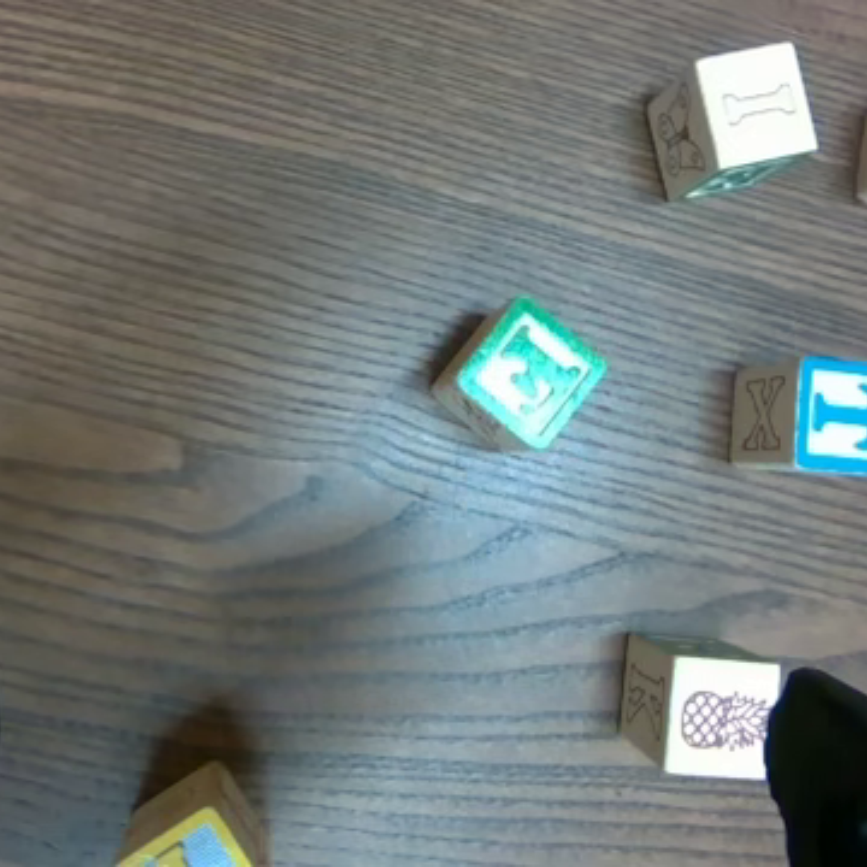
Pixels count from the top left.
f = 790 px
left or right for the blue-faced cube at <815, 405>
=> right
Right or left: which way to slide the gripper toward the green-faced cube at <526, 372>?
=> right
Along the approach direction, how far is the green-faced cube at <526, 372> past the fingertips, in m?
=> 0.118 metres
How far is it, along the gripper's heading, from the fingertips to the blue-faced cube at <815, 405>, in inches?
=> 4.8 inches
